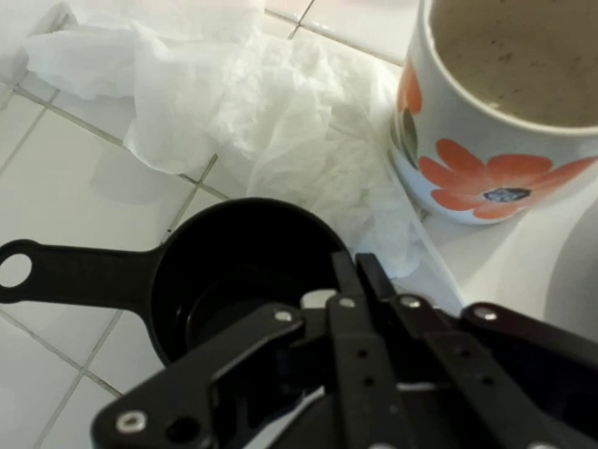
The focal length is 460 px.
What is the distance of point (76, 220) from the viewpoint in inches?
10.06

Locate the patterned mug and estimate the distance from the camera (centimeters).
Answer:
(504,169), 16.1 centimeters

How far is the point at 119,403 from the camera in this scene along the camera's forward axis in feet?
0.289

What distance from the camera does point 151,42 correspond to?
0.237 m

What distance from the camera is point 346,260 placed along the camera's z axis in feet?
0.522

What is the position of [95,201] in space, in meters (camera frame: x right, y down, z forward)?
(-0.118, -0.014, 0.258)

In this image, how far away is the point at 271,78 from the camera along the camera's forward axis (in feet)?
0.800

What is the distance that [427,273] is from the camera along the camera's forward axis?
0.221 metres

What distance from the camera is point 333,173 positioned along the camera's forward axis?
9.08 inches

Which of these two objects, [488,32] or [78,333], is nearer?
[488,32]

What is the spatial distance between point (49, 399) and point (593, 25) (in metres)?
0.289

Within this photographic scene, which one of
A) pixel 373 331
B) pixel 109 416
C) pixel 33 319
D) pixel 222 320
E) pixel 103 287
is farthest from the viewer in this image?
pixel 33 319

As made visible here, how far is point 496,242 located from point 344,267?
0.353ft

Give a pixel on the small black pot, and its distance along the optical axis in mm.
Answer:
(248, 261), 222 mm

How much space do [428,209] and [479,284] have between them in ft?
0.138

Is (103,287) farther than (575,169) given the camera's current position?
Yes

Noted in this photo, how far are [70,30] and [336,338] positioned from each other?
0.245 m

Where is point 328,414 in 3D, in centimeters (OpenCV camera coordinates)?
(0.6, 3.6, 8.7)

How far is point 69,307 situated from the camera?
241 millimetres
